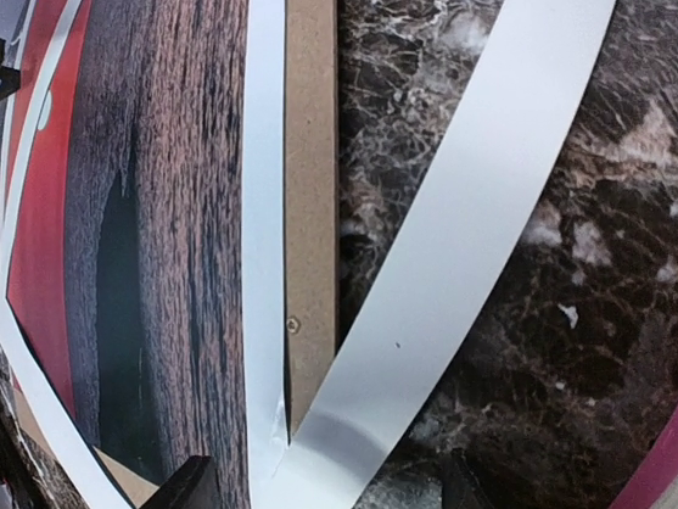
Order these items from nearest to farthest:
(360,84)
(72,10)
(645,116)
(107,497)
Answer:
(645,116) → (360,84) → (107,497) → (72,10)

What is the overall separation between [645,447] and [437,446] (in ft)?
0.174

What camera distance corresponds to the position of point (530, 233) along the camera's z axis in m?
0.087

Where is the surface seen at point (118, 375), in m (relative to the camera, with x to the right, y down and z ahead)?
(-0.097, 0.053, 0.160)

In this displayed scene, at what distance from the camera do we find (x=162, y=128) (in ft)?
0.470

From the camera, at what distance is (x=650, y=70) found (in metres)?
0.071

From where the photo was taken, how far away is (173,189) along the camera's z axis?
13.9 centimetres

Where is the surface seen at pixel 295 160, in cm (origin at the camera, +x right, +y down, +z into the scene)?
(-1.2, -2.6, 11.3)

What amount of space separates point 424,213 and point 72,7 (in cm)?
27.1

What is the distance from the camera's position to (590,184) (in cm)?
8.0

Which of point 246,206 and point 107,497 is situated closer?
point 246,206

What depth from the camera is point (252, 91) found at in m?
0.121

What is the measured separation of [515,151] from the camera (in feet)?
0.286

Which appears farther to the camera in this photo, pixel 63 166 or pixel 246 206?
pixel 63 166

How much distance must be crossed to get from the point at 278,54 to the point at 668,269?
0.392 ft

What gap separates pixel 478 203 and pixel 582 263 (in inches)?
1.07

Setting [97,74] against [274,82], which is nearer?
[274,82]

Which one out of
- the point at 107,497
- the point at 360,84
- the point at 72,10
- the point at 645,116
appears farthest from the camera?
the point at 72,10

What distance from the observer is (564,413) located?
0.270 feet

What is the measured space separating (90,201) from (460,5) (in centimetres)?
17.4

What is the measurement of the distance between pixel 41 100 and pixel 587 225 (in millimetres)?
300

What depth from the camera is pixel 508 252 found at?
0.289 feet

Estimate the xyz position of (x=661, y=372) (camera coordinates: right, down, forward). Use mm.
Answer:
(72, 25, 71)
